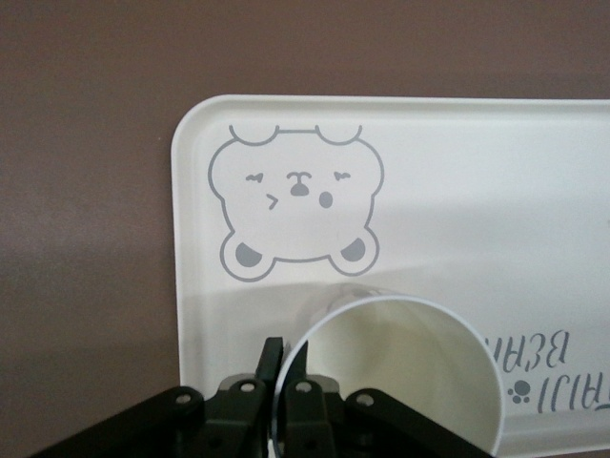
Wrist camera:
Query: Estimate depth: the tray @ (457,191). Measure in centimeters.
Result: 23.1 centimeters
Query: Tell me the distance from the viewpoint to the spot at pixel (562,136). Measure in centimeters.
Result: 24.0 centimeters
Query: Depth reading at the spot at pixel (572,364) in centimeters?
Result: 24.1 centimeters
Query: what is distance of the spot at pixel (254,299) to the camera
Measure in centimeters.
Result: 21.4 centimeters
